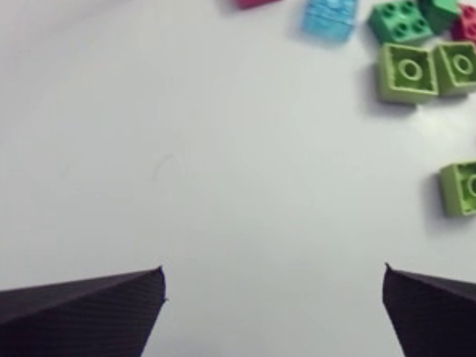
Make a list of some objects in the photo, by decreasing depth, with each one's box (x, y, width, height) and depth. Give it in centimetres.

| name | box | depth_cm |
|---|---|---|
| lime green toy brick | [378, 43, 59, 60] | 21.4 |
| lime green toy brick | [368, 0, 65, 45] | 21.2 |

